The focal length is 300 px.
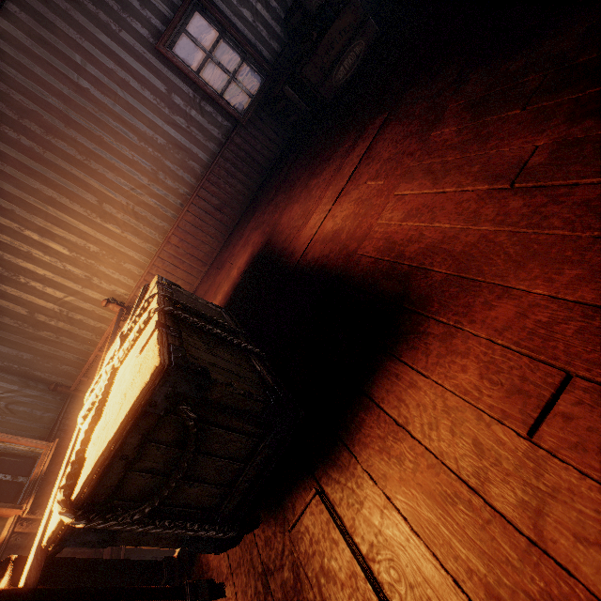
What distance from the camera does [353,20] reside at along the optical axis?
3.93m

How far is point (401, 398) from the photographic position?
135 cm

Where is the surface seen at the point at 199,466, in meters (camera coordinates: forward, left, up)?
(1.58, 0.53, -0.87)

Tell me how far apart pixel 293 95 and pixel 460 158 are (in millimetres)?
3834

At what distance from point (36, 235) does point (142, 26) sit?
11.0 ft

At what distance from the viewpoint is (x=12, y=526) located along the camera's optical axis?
2932 mm

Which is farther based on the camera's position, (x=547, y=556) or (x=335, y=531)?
(x=335, y=531)

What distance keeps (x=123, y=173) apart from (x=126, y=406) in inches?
179

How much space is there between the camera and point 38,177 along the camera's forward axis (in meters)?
4.25

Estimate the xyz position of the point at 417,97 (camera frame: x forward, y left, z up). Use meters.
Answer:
(2.57, -1.00, 1.74)

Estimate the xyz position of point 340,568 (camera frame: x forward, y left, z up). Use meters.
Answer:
(1.18, -0.16, -1.05)

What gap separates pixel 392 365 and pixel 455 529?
2.15 feet

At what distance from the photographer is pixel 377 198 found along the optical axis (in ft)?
7.52

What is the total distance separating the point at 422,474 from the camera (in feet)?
3.74

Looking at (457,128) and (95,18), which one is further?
(95,18)

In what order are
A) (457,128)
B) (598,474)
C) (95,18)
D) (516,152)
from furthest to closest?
(95,18), (457,128), (516,152), (598,474)

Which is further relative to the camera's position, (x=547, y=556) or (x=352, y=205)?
(x=352, y=205)

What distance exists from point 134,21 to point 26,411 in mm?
5731

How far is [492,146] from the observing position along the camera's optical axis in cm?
166

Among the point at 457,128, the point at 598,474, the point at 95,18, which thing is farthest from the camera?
the point at 95,18

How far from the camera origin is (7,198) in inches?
164

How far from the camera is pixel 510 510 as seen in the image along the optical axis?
908mm

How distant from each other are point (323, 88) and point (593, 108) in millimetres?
3705
